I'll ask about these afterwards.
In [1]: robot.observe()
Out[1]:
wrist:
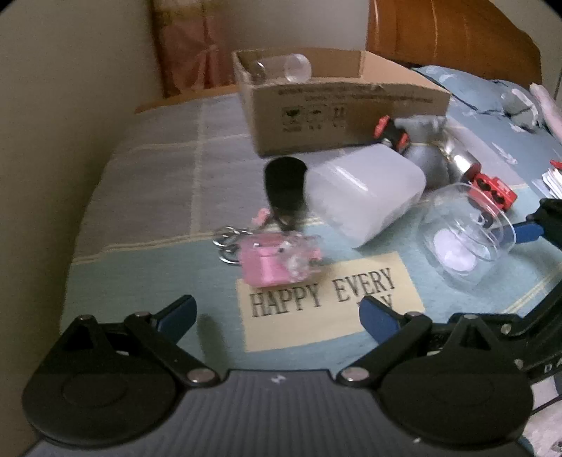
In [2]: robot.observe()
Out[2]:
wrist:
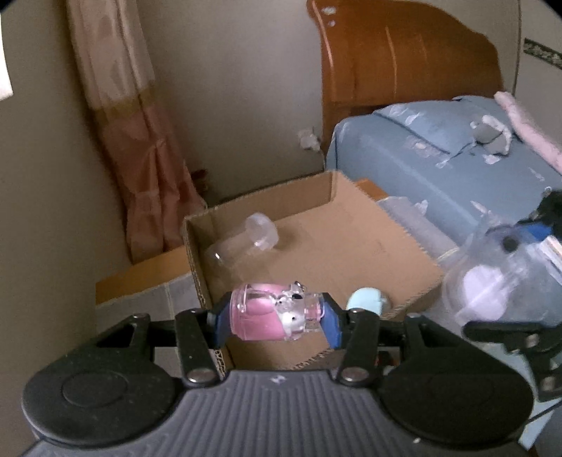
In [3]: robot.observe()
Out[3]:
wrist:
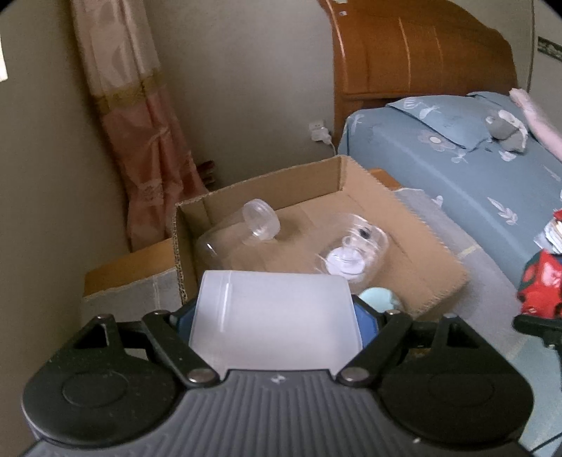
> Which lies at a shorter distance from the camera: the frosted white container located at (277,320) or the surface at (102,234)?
The frosted white container located at (277,320)
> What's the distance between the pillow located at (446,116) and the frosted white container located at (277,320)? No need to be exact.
104 cm
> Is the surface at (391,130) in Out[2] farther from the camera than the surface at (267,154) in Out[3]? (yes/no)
No
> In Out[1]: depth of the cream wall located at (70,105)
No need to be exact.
25 cm
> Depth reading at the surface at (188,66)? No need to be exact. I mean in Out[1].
74 cm
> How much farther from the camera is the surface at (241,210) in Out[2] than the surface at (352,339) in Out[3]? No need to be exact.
27 cm
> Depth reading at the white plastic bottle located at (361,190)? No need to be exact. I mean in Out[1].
17 cm
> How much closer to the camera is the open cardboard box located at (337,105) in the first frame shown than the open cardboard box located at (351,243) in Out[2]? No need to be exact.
14 cm
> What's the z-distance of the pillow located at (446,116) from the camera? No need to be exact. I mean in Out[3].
77 cm
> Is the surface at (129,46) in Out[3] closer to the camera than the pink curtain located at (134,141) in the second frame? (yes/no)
Yes
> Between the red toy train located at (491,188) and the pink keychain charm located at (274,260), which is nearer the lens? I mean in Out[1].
The pink keychain charm
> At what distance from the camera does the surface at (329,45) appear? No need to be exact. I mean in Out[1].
102 cm
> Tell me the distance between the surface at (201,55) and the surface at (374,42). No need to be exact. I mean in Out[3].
71 cm
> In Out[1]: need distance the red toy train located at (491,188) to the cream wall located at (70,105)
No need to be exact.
53 cm
